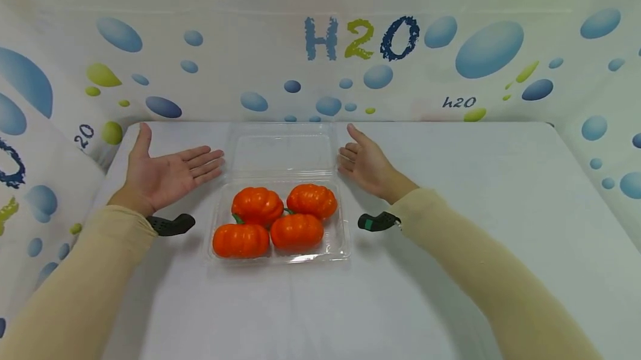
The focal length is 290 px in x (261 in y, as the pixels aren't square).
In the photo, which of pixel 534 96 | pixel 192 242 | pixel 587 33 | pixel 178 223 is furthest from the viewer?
pixel 534 96

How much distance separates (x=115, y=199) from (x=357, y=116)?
48.9cm

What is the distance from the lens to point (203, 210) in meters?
0.524

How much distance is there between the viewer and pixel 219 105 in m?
0.637

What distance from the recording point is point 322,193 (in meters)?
0.471

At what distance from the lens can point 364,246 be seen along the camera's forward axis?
50.3 centimetres

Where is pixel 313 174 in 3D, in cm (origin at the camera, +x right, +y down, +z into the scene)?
(-1.3, -1.3, 60.4)

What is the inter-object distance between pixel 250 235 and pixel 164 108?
39.8 cm

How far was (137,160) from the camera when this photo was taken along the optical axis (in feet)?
1.428

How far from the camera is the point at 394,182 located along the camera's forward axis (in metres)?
0.438

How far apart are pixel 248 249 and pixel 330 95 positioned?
0.387 metres

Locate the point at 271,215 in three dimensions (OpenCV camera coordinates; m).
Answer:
(-0.077, 0.064, 0.470)

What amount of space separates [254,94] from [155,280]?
417mm

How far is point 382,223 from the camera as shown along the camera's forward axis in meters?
0.414

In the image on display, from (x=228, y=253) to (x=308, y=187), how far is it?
160 mm

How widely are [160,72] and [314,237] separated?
0.437 meters

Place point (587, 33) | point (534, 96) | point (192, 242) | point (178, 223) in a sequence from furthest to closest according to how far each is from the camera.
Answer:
point (534, 96) → point (587, 33) → point (192, 242) → point (178, 223)

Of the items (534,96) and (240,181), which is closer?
(240,181)

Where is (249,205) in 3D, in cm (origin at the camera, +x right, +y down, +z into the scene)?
(-11.0, 4.4, 46.0)

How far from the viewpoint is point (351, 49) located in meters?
0.514

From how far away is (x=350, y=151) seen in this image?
1.847ft

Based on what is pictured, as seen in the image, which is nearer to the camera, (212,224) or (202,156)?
(212,224)

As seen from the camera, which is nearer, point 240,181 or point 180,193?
point 180,193
